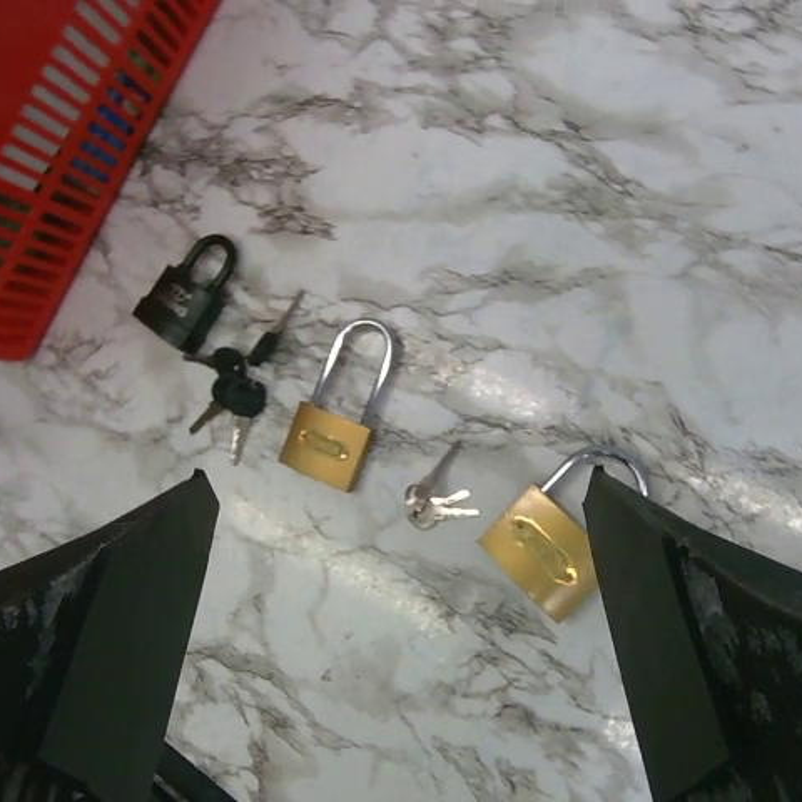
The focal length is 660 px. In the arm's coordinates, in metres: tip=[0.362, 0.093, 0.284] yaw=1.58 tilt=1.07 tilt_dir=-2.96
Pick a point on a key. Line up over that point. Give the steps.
Key: at (263, 351)
Where the gripper would land: (548, 508)
Offset right in the picture ≈ -0.195 m
Offset up in the picture ≈ 0.114 m
Picture right, in the arm's axes = (cos(yaw), sin(yaw)) = (cos(1.58), sin(1.58)) = (-0.009, 1.000)
Picture up, in the arm's axes = (-sin(yaw), cos(yaw)) = (-1.000, -0.009)
Move = offset right × picture right + offset up × picture up = -0.195 × (-0.009, 1.000) + 0.114 × (-1.000, -0.009) = (-0.112, -0.196) m
Target = tip + move = (0.362, 0.093) + (-0.112, -0.196) = (0.250, -0.103) m
Distance to move = √((-0.112)² + (-0.196)²) = 0.226 m
Lined up before the move (within 0.02 m)? 0.226 ≥ 0.02, so no
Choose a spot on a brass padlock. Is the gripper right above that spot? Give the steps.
Brass padlock: at (326, 446)
Where the gripper would land: (548, 508)
Offset right in the picture ≈ -0.145 m
Offset up in the picture ≈ 0.043 m
Picture right, in the arm's axes = (cos(yaw), sin(yaw)) = (cos(1.58), sin(1.58)) = (-0.009, 1.000)
Picture up, in the arm's axes = (-sin(yaw), cos(yaw)) = (-1.000, -0.009)
Move = offset right × picture right + offset up × picture up = -0.145 × (-0.009, 1.000) + 0.043 × (-1.000, -0.009) = (-0.042, -0.145) m
Target = tip + move = (0.362, 0.093) + (-0.042, -0.145) = (0.320, -0.052) m
Distance to move = √((-0.042)² + (-0.145)²) = 0.151 m
Lined up (within 0.02 m)? 0.151 ≥ 0.02, so no
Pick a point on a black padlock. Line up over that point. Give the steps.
Black padlock: at (181, 308)
Where the gripper would land: (548, 508)
Offset right in the picture ≈ -0.257 m
Offset up in the picture ≈ 0.148 m
Picture right, in the arm's axes = (cos(yaw), sin(yaw)) = (cos(1.58), sin(1.58)) = (-0.009, 1.000)
Picture up, in the arm's axes = (-sin(yaw), cos(yaw)) = (-1.000, -0.009)
Move = offset right × picture right + offset up × picture up = -0.257 × (-0.009, 1.000) + 0.148 × (-1.000, -0.009) = (-0.146, -0.258) m
Target = tip + move = (0.362, 0.093) + (-0.146, -0.258) = (0.216, -0.165) m
Distance to move = √((-0.146)² + (-0.258)²) = 0.296 m
Lined up before the move (within 0.02 m)? 0.296 ≥ 0.02, so no
